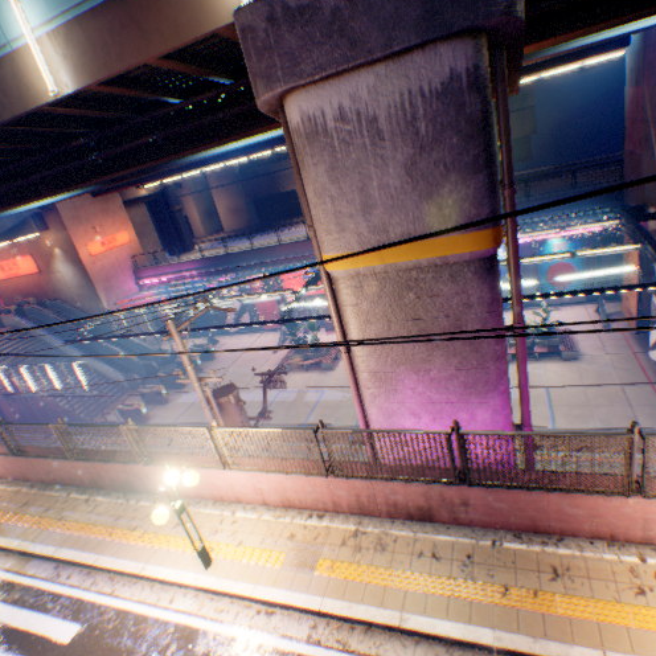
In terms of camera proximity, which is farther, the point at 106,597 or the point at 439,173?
the point at 106,597

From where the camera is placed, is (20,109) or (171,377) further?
(171,377)

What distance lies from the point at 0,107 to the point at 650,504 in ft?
50.1

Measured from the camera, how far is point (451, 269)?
7.50 m

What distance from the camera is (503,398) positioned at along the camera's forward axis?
27.5ft

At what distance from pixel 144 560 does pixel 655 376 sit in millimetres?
21806

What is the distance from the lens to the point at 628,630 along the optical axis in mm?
5828

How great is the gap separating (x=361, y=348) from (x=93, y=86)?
8.04 m

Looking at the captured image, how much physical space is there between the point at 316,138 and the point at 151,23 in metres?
4.09

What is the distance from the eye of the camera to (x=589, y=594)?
6356 mm

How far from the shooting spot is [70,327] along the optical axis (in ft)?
114

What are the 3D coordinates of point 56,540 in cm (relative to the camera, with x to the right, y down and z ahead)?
(-661, 517, 1028)

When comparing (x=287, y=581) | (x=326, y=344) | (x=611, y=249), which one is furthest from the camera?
(x=611, y=249)

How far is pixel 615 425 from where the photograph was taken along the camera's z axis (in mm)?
17326

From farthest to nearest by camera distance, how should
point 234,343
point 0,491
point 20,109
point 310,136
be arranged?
point 234,343 > point 0,491 > point 20,109 > point 310,136

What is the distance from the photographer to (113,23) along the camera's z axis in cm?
822

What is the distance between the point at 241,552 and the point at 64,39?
11107 millimetres

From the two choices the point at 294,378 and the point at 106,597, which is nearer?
the point at 106,597

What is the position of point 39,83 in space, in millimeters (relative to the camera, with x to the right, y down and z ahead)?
(-6367, -5374, 9349)

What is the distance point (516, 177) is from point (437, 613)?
4372 cm

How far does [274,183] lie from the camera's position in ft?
173

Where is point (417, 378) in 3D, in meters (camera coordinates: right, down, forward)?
(1.85, 1.06, 8.74)

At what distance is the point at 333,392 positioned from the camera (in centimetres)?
2499
